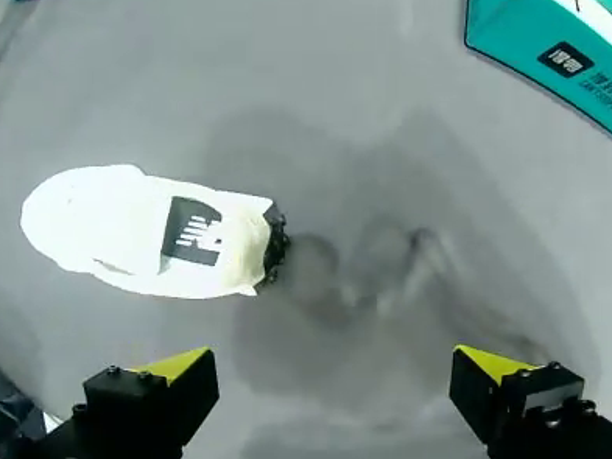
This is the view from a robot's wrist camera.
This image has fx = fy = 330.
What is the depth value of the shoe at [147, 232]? 0.235 meters
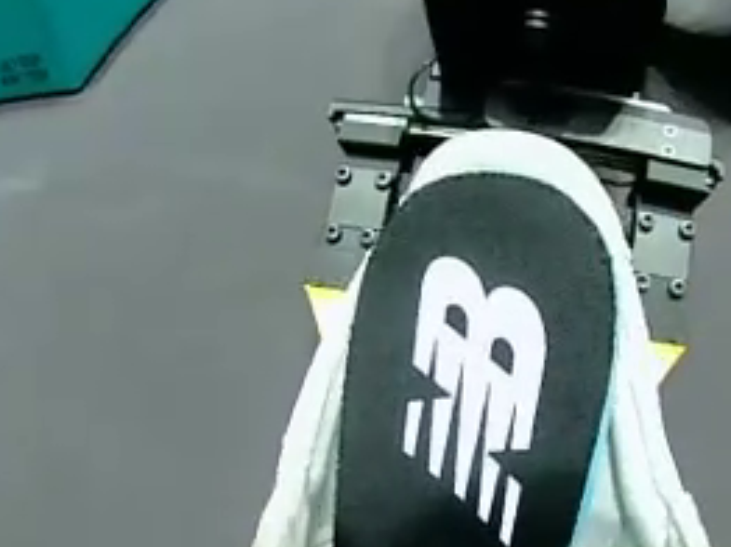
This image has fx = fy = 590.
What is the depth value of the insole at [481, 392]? 0.115 meters
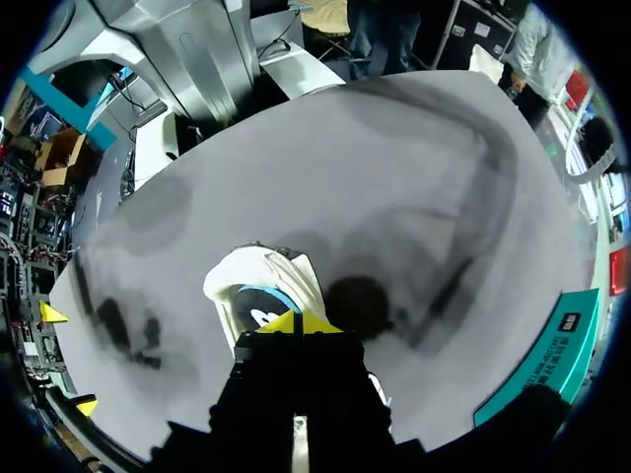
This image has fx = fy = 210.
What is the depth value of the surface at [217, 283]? 0.130 meters
